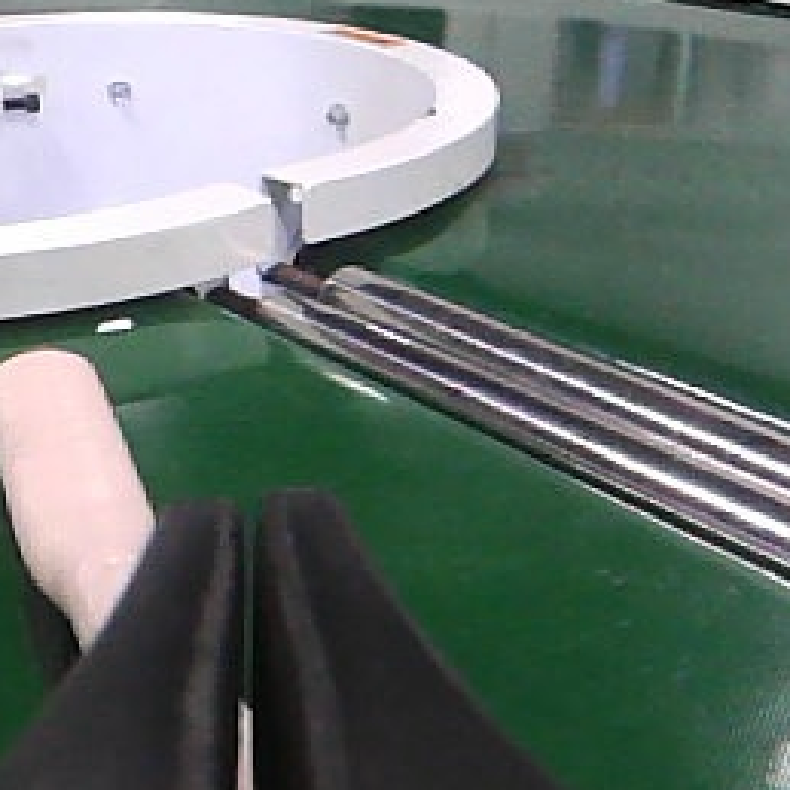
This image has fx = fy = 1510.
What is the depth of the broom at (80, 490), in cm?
42.8
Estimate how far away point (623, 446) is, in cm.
56.7
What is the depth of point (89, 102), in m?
1.219
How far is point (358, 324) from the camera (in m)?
0.685
